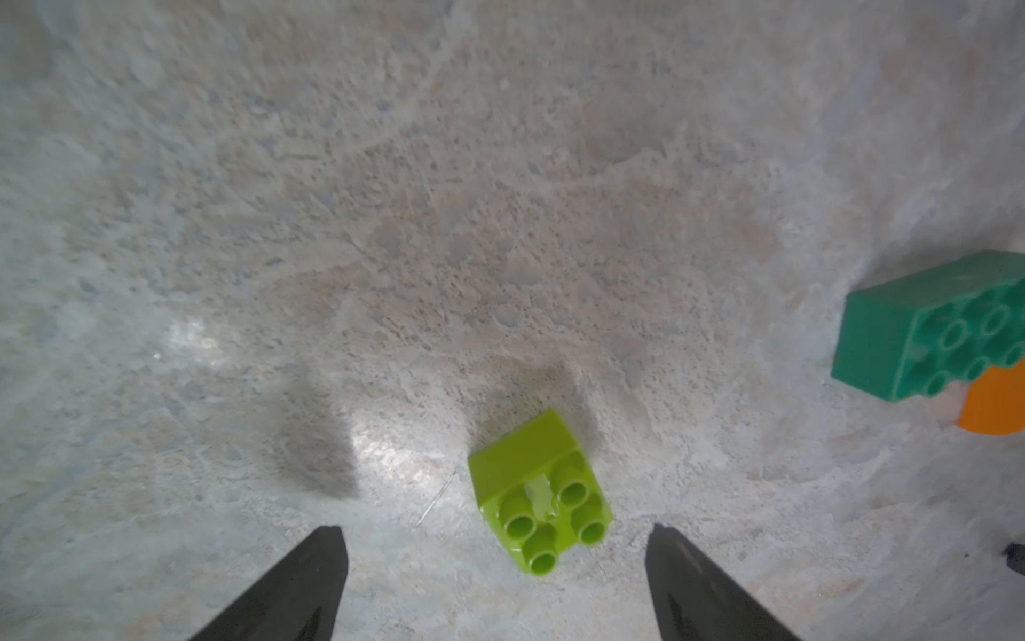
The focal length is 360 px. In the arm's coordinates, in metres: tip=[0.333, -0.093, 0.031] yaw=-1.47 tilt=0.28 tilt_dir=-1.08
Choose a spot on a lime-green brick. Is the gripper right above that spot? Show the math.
Lime-green brick: pixel (542, 506)
Going straight down, the gripper lands at: (483, 484)
Error right in the picture ≈ 0.013 m
Error up in the picture ≈ 0.006 m, after correcting for the viewing angle (in raw pixels, the point is below the landing spot)
Picture right, in the arm's axes = (cos(yaw), sin(yaw)) = (cos(-1.47), sin(-1.47)) = (0.101, -0.995)
Picture up, in the arm's axes = (-sin(yaw), cos(yaw)) = (0.995, 0.101)
Move = error right × picture right + error up × picture up = 0.013 × (0.101, -0.995) + 0.006 × (0.995, 0.101) = (0.007, -0.012) m
Goal = tip + move = (0.333, -0.093) + (0.007, -0.012) = (0.340, -0.105) m
Distance to move = √(0.007² + (-0.012)²) = 0.014 m
Lined up (within 0.02 m)? 0.014 < 0.02, so yes
